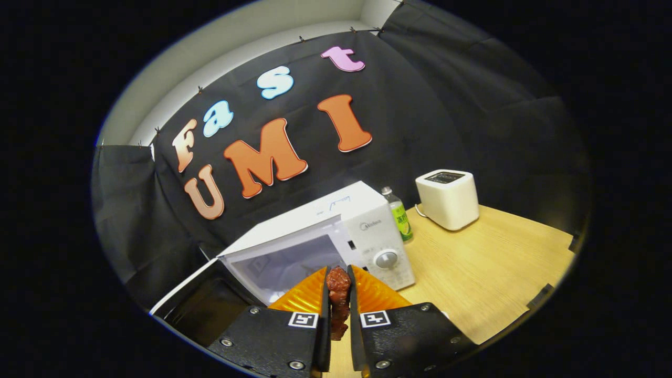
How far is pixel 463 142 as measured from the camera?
2.112 ft

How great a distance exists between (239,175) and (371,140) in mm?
633

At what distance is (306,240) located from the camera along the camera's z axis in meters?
0.30

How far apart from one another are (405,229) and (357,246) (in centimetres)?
28.7

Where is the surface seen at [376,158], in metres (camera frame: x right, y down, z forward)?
(0.173, -0.180, 0.718)

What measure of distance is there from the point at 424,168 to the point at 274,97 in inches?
32.64

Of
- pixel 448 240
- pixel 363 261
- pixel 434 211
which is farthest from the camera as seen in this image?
pixel 434 211

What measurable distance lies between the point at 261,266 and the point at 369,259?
370 millimetres

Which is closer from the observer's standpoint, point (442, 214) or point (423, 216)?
point (442, 214)

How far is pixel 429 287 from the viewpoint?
28.1 centimetres

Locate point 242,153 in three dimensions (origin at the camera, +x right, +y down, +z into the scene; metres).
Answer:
(-0.441, -0.213, 0.661)

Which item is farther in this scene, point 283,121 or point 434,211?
point 283,121

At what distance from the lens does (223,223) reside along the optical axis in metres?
0.68

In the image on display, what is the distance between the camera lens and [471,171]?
678 mm

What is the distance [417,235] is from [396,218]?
135 mm

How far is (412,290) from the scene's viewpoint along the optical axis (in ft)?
0.99

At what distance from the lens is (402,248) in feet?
0.91

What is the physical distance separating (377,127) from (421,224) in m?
0.51

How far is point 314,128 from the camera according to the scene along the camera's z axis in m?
0.68

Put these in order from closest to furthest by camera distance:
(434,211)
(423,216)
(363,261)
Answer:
(363,261), (434,211), (423,216)

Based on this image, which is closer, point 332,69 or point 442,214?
point 442,214

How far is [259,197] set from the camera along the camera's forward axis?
0.72 meters

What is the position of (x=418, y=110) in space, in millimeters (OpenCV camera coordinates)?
(403, -468, 658)
